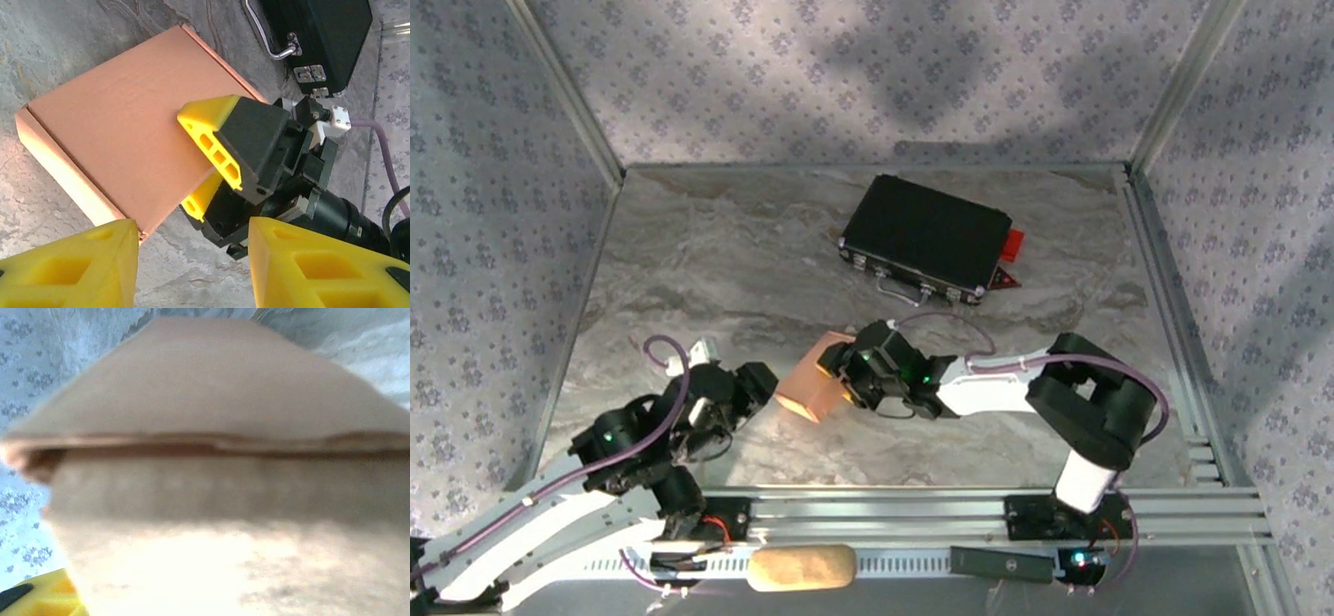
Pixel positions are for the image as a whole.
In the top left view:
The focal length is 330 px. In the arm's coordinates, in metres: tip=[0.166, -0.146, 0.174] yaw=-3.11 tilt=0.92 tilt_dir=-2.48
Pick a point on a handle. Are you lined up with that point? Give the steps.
Handle: at (254, 19)
Spot straight below the gripper: (2, 176)
Error right in the picture ≈ 0.272 m
Error up in the picture ≈ 0.161 m
Picture right, in the arm's axes = (cos(yaw), sin(yaw)) = (cos(-3.11), sin(-3.11)) = (-1.000, -0.032)
Picture up, in the arm's axes = (-sin(yaw), cos(yaw)) = (0.032, -1.000)
Move = error right · picture right + error up · picture up = 0.272 · (-1.000, -0.032) + 0.161 · (0.032, -1.000) = (-0.267, -0.170) m
Goal = tip + move = (0.166, -0.146) + (-0.267, -0.170) = (-0.101, -0.316) m
Distance to move = √((-0.267)² + (-0.170)²) = 0.317 m
Lined up (within 0.02 m)? 0.317 ≥ 0.02, so no
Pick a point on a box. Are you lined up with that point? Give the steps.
Box: at (116, 128)
Spot straight below the gripper: (2, 176)
Error right in the picture ≈ 0.046 m
Error up in the picture ≈ 0.031 m
Picture right, in the arm's axes = (cos(yaw), sin(yaw)) = (cos(-3.11), sin(-3.11)) = (-1.000, -0.032)
Picture up, in the arm's axes = (-sin(yaw), cos(yaw)) = (0.032, -1.000)
Move = error right · picture right + error up · picture up = 0.046 · (-1.000, -0.032) + 0.031 · (0.032, -1.000) = (-0.045, -0.032) m
Goal = tip + move = (0.166, -0.146) + (-0.045, -0.032) = (0.121, -0.178) m
Distance to move = √((-0.045)² + (-0.032)²) = 0.055 m
Lined up (within 0.02 m)? 0.055 ≥ 0.02, so no
